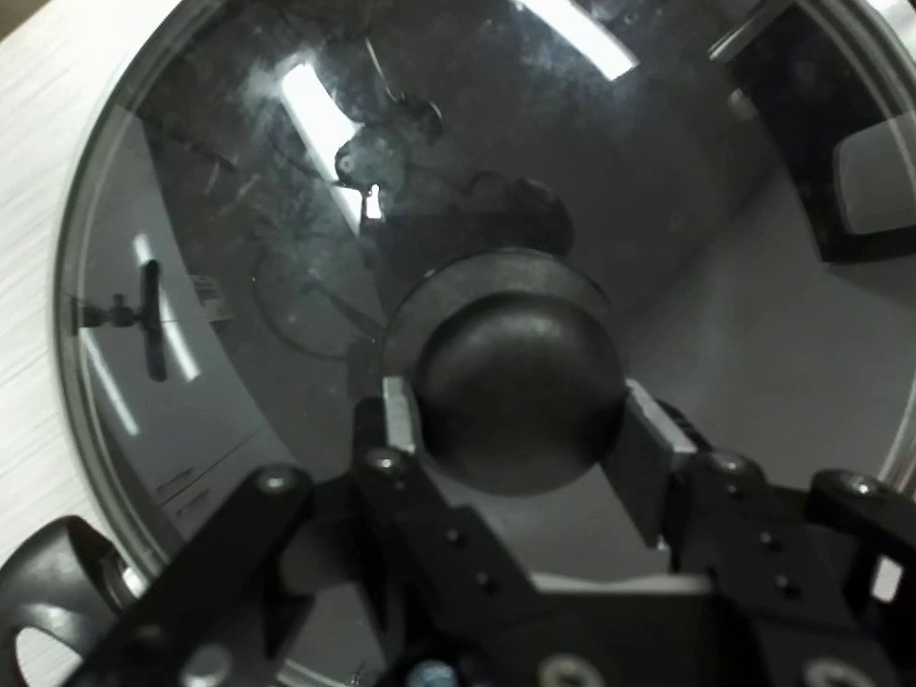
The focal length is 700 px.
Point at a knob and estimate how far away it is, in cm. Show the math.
Pixel: (521, 372)
Endpoints: (460, 260), (563, 486)
Size in the image = √((563 - 460)² + (486 - 260)²) = 248 px
Physical size ≈ 5.9 cm
Depth = focal length · physical size / size in the image = 700 · 5.9 / 248 = 16.7 cm
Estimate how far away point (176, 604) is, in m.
0.090
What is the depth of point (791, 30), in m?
0.192
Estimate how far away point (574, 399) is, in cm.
15.7
